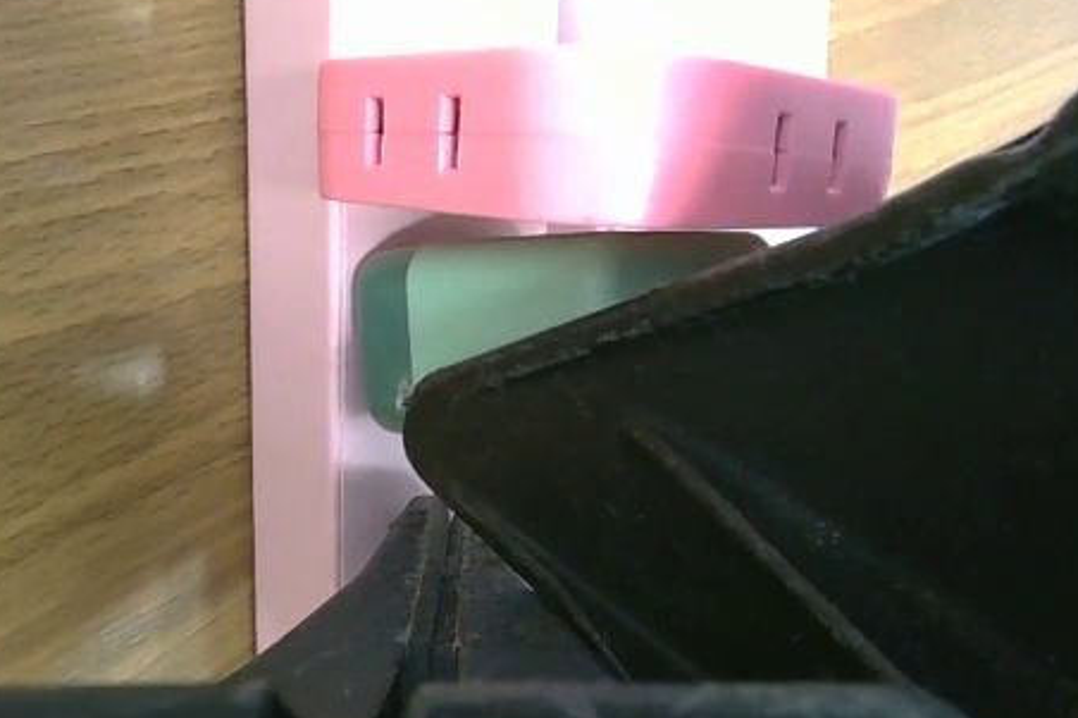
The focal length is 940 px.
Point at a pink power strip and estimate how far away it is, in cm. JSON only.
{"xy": [568, 134], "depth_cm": 8.9}
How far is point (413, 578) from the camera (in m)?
0.109
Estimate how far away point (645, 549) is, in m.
0.092
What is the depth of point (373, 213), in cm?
13.3
